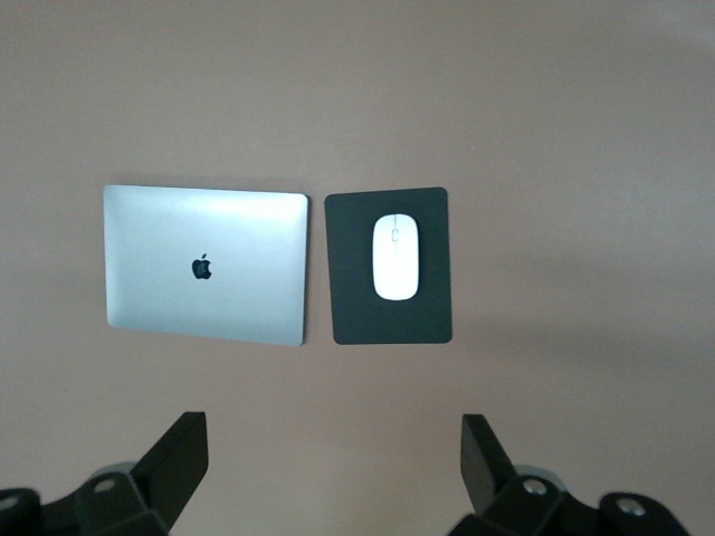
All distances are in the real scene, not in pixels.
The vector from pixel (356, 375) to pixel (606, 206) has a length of 395 millimetres.
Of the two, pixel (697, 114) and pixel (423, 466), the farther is pixel (423, 466).
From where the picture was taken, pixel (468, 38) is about 536 millimetres away.
